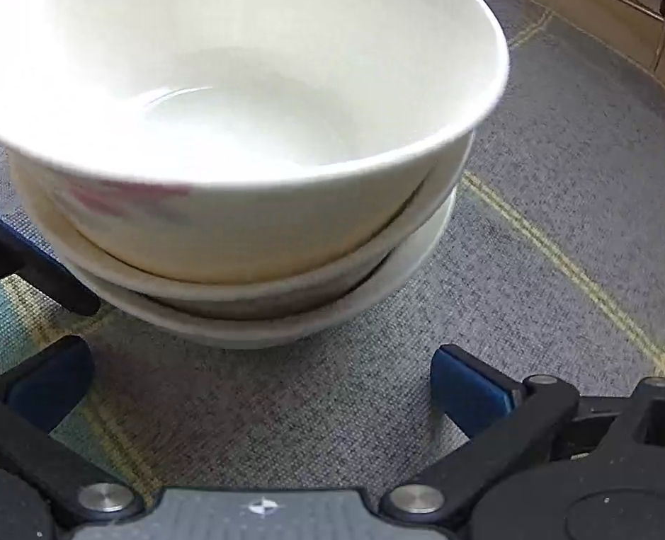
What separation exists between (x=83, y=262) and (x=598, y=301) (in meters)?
0.174

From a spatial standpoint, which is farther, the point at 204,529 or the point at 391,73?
the point at 391,73

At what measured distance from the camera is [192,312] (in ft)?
0.337

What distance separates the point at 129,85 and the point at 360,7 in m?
0.065

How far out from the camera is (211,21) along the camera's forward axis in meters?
0.131

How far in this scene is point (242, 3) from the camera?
0.130m

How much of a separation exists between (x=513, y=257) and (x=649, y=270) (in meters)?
0.069

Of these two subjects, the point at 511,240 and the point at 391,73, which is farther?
the point at 511,240

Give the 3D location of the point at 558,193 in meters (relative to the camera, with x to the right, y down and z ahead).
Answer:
(0.095, -0.030, 0.206)

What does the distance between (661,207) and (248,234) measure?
0.220 m

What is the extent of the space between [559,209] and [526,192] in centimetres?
1.6

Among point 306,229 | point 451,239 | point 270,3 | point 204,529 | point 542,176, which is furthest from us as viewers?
point 542,176

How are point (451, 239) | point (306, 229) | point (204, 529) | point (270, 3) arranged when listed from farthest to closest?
point (451, 239), point (270, 3), point (306, 229), point (204, 529)

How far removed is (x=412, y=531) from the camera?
53 mm

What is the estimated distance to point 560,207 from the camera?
202 millimetres

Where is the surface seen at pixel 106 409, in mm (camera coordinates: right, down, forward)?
(-64, 42, 139)

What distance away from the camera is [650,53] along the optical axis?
28.0 centimetres

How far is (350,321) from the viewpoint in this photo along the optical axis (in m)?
0.166

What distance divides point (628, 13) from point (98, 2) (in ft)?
1.157

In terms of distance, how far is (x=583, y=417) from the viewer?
84 mm

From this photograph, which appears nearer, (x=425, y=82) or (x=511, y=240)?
(x=425, y=82)

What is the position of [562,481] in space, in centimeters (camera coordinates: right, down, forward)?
(2.9, 2.7, 5.8)

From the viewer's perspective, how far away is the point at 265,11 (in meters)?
0.132
